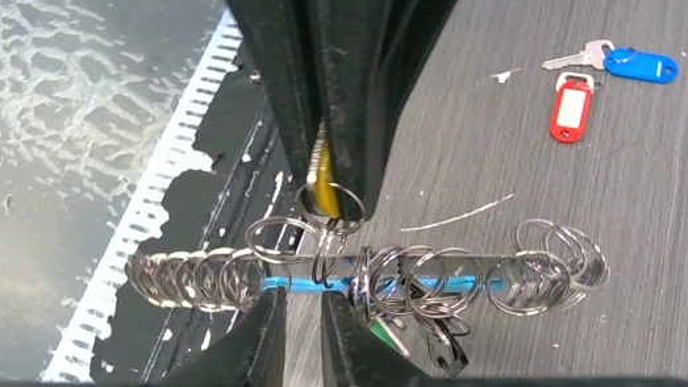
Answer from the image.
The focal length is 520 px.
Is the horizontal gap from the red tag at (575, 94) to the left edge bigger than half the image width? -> yes
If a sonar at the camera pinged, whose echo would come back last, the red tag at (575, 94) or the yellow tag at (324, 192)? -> the red tag
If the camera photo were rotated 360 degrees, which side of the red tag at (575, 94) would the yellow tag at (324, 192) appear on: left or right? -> left
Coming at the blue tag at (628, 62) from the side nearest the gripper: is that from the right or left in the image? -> left
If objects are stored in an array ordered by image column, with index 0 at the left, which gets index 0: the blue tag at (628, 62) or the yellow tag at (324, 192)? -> the yellow tag
